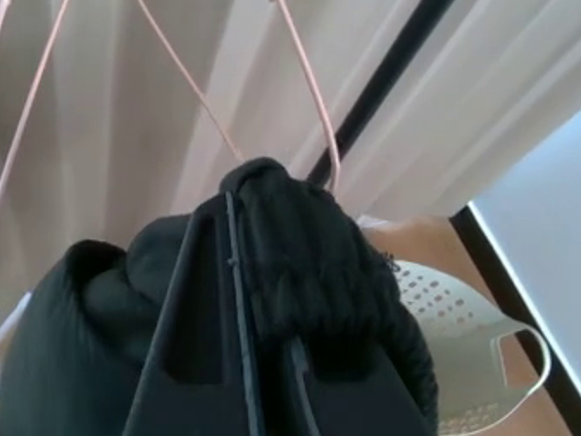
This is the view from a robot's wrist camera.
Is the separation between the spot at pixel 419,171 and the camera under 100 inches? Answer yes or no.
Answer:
yes
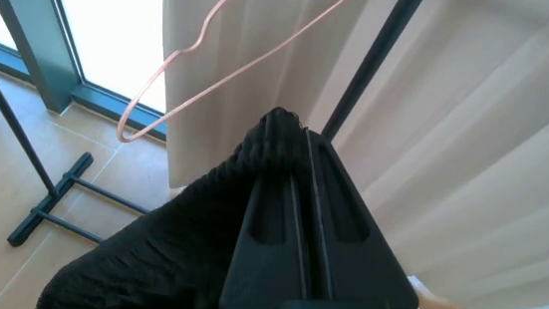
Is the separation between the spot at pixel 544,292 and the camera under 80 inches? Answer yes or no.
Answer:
yes
